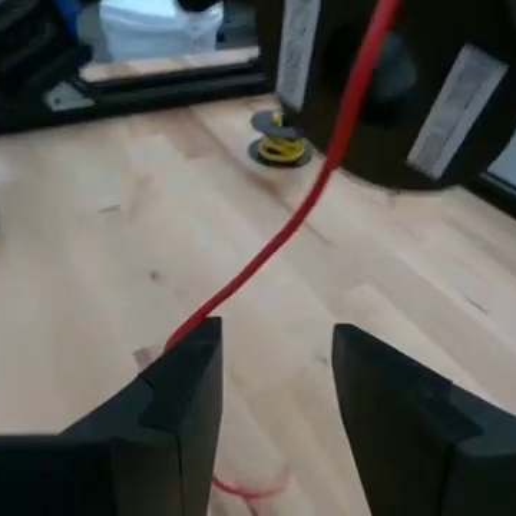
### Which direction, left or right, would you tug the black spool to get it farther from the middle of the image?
Right

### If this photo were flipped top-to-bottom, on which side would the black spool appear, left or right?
Right

